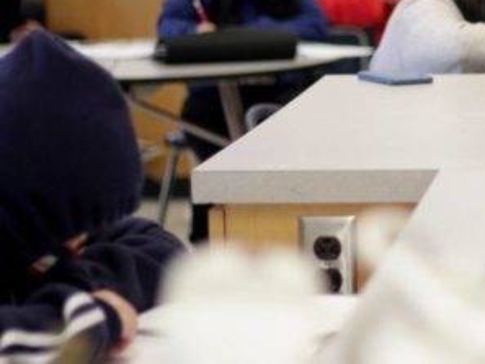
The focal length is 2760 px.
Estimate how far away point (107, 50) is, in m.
6.95
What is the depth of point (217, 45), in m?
6.71
